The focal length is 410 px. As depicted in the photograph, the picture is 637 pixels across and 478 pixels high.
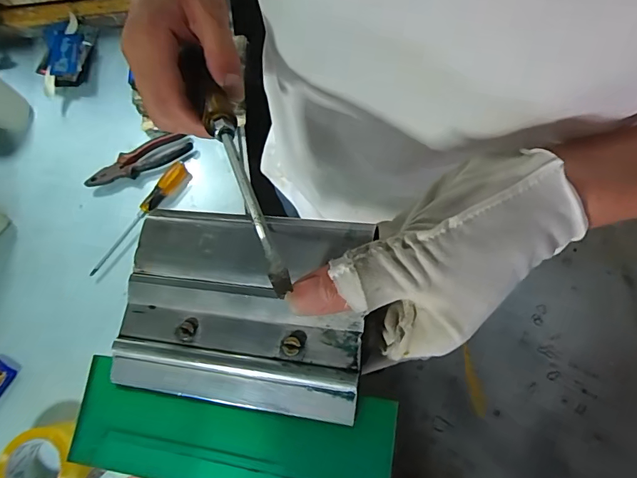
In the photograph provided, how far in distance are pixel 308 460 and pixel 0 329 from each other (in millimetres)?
737

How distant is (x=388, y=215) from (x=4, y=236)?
73.9cm

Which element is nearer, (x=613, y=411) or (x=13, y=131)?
(x=13, y=131)

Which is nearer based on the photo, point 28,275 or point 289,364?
point 289,364

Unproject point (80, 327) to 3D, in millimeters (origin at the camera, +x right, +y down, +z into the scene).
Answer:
(-405, 152, 718)

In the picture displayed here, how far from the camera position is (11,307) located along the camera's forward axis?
704mm

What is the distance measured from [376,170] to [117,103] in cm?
75.4

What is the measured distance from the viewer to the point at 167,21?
10.74 inches

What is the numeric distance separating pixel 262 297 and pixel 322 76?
0.17 m

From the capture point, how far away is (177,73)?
27.5cm

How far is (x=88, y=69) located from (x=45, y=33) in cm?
11.5

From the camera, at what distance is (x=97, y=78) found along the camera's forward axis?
831mm

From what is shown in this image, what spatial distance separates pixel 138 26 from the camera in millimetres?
277

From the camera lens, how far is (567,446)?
1.38m

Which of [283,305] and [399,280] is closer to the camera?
[399,280]

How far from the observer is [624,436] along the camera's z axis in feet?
4.43

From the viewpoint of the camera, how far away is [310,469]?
0.18 metres

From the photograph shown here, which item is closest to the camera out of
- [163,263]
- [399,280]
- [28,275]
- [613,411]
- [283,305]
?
[399,280]

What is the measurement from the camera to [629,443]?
1342 millimetres

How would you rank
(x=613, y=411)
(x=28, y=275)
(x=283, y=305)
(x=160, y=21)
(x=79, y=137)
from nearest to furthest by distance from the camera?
(x=283, y=305) → (x=160, y=21) → (x=28, y=275) → (x=79, y=137) → (x=613, y=411)

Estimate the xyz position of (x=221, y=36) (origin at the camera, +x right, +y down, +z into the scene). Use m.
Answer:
(-0.064, -0.135, 0.276)

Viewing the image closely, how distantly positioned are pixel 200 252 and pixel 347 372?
9.2 centimetres

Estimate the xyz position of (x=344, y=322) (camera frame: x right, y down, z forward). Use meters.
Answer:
(0.012, 0.038, 0.186)
